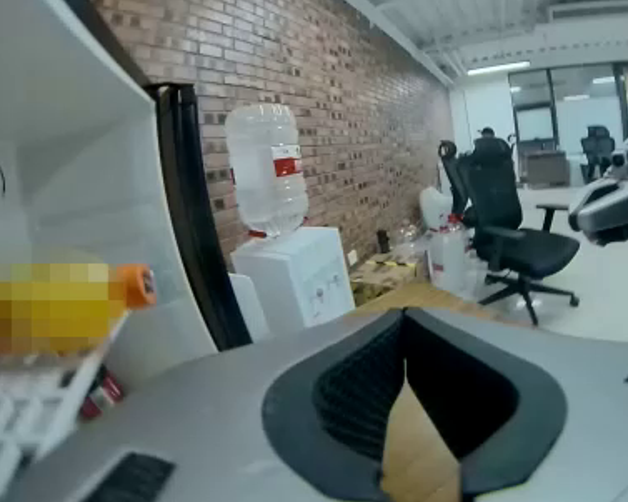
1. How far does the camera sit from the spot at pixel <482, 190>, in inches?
50.7 in
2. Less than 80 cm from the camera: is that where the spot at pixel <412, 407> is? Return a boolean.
true
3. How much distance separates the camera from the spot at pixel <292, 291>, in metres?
0.822 m
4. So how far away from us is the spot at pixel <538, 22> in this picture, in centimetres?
136.6 cm
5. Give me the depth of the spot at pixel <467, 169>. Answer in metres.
1.280 m
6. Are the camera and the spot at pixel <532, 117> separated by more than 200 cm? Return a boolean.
true
